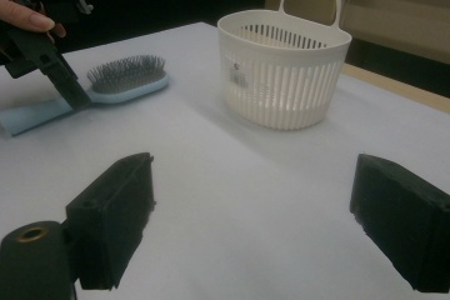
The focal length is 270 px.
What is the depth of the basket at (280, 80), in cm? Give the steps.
Actual span ≈ 14.4 cm
Edge pixels: (221, 69), (344, 61)
Span in pixels = √((344 - 221)² + (69 - 61)²) = 123 px
Distance = focal length × actual span / span in pixels = 270 × 14.4 / 123 = 31.6 cm
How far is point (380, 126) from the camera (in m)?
0.36
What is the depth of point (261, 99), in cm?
32.6
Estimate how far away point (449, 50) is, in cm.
135.2
